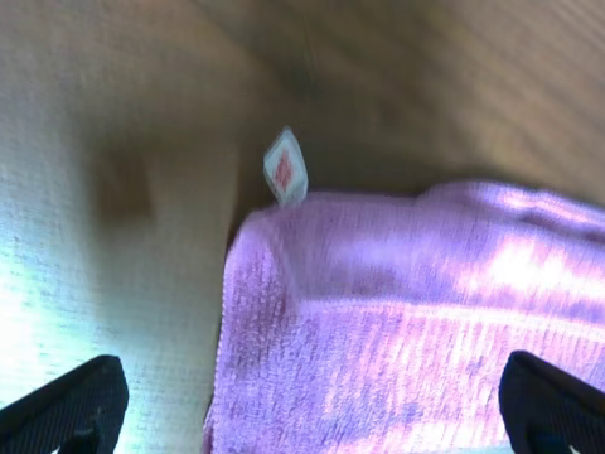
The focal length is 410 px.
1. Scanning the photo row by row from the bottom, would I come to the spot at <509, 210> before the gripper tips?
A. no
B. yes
A.
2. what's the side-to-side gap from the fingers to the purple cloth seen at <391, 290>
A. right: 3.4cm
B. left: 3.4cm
A.
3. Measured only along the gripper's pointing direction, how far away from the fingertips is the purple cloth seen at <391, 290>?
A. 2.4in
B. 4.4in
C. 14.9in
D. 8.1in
A.
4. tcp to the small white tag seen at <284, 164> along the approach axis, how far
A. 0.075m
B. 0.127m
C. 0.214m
A.
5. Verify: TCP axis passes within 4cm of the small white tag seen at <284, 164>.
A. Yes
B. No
A.
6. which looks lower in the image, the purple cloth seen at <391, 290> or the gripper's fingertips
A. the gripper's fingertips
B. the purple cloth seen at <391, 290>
A.
